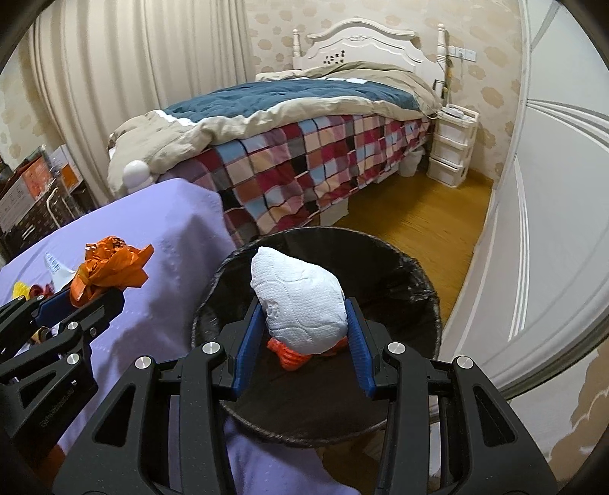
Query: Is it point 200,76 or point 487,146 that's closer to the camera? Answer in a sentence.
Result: Of point 200,76 and point 487,146, nearest the camera position is point 487,146.
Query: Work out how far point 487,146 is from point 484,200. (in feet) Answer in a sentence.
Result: The 3D distance between point 487,146 and point 484,200 comes to 1.5 feet.
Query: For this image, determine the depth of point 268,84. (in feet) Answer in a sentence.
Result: Point 268,84 is at a depth of 4.1 feet.
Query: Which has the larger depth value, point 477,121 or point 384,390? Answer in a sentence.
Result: Of point 477,121 and point 384,390, the one with the larger depth is point 477,121.
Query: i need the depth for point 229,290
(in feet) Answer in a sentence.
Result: The camera sees point 229,290 at a depth of 0.9 feet.
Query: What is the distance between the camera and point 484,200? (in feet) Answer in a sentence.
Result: Measured from the camera, point 484,200 is 4.3 feet away.
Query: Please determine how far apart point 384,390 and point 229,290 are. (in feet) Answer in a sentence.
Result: The straight-line distance between point 384,390 and point 229,290 is 0.8 feet.
